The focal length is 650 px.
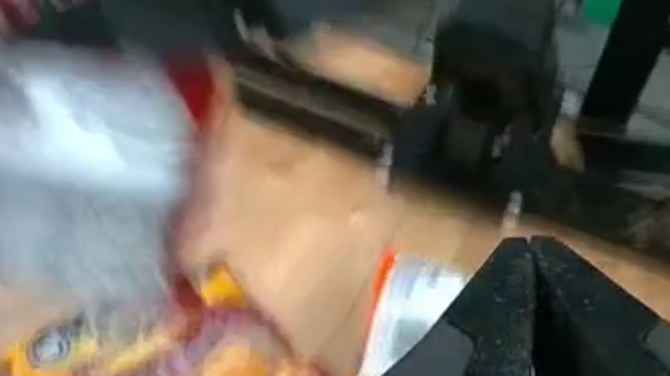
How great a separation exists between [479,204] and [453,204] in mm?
21

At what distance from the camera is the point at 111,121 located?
0.224 metres

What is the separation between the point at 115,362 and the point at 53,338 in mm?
40

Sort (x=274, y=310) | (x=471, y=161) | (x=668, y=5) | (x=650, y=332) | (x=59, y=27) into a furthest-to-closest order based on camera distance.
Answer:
(x=668, y=5) > (x=471, y=161) > (x=274, y=310) > (x=59, y=27) > (x=650, y=332)

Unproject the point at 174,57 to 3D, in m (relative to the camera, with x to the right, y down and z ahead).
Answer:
(-0.052, -0.044, 0.228)

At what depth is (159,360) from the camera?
14.13 inches

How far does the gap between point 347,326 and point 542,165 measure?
0.214 meters

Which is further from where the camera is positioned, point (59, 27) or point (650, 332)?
point (59, 27)

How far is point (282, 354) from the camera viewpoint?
372 millimetres

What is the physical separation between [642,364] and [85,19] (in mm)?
206

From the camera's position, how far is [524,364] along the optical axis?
0.064 metres

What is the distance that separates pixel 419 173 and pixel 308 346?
17.7 cm

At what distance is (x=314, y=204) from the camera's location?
506mm

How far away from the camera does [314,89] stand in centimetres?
60.0

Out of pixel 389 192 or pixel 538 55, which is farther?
pixel 389 192

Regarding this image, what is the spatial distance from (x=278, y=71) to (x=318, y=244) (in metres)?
0.205

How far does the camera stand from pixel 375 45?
2.270 feet

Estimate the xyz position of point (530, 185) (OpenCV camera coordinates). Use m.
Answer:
(0.156, -0.001, 0.506)

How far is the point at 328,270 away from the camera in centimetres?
45.6

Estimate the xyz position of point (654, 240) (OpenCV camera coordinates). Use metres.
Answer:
(0.252, 0.043, 0.482)

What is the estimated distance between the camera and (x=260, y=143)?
0.552m

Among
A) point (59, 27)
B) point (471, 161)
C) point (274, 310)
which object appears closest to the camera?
point (59, 27)

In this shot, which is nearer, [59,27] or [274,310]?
[59,27]
